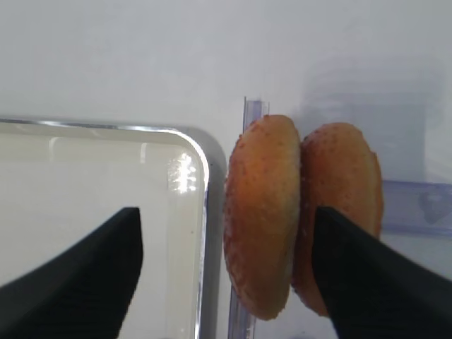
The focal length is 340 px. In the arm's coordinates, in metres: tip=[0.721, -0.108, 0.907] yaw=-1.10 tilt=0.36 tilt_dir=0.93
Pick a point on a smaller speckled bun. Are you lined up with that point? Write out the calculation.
Smaller speckled bun: at (263, 181)
Where the gripper would land: (231, 221)
Offset right in the image ~ 0.012 m
Offset up in the image ~ 0.016 m
Image right, in the arm's axes = (cos(yaw), sin(yaw)) = (cos(-1.10), sin(-1.10)) = (0.454, -0.891)
Image up, in the arm's axes = (-sin(yaw), cos(yaw)) = (0.891, 0.454)
Move = offset right * image right + offset up * image up = 0.012 * (0.454, -0.891) + 0.016 * (0.891, 0.454) = (0.020, -0.003) m
Goal = tip + move = (0.721, -0.108) + (0.020, -0.003) = (0.741, -0.111) m
Distance to move = sqrt(0.020**2 + (-0.003)**2) = 0.02022 m
Lined up (within 0.02 m)? 0.02022 >= 0.02, so no
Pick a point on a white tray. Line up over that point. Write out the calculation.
White tray: at (69, 174)
Where the gripper would land: (231, 221)
Offset right in the image ~ -0.135 m
Offset up in the image ~ 0.005 m
Image right, in the arm's axes = (cos(yaw), sin(yaw)) = (cos(-1.10), sin(-1.10)) = (0.454, -0.891)
Image up, in the arm's axes = (-sin(yaw), cos(yaw)) = (0.891, 0.454)
Move = offset right * image right + offset up * image up = -0.135 * (0.454, -0.891) + 0.005 * (0.891, 0.454) = (-0.057, 0.123) m
Goal = tip + move = (0.721, -0.108) + (-0.057, 0.123) = (0.664, 0.015) m
Distance to move = sqrt((-0.057)**2 + 0.123**2) = 0.136 m
Lined up already (within 0.02 m)? 0.136 >= 0.02, so no
